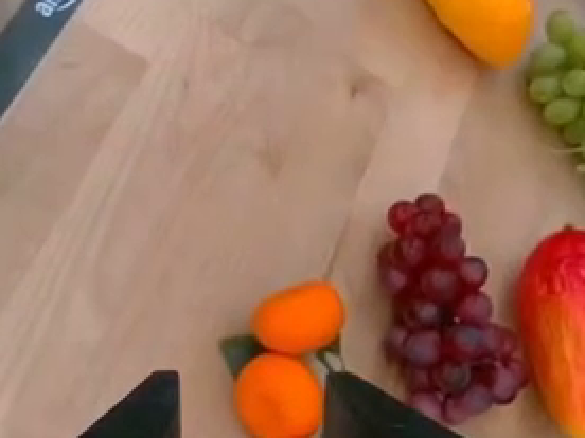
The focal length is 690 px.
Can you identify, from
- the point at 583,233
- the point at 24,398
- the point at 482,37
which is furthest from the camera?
the point at 482,37

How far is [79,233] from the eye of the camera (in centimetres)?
33.2

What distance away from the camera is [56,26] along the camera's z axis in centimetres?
36.8

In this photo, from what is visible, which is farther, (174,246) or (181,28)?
(181,28)

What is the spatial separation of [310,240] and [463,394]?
114 mm

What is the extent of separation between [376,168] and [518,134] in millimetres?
119

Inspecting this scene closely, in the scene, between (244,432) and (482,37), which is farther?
(482,37)

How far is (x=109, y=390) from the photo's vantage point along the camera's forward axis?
31.1 cm

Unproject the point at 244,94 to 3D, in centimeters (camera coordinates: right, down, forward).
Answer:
(-2.9, -7.2, 40.6)

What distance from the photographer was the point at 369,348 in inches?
15.00

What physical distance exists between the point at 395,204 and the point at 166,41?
159mm

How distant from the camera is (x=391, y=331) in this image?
1.253ft

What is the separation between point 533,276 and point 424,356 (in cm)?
9.5

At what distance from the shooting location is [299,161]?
40.6cm

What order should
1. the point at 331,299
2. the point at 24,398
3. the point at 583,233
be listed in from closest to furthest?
the point at 24,398
the point at 331,299
the point at 583,233

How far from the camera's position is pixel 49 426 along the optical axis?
29.3cm

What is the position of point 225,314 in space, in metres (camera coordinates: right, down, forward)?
(-0.035, 0.049, 0.351)

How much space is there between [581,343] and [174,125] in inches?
9.76

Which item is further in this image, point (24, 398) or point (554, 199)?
point (554, 199)

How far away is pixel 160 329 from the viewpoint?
0.333 meters

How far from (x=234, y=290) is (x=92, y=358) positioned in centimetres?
8.3

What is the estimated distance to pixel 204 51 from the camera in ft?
1.327

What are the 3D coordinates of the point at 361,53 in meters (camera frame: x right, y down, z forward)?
(0.041, -0.103, 0.456)
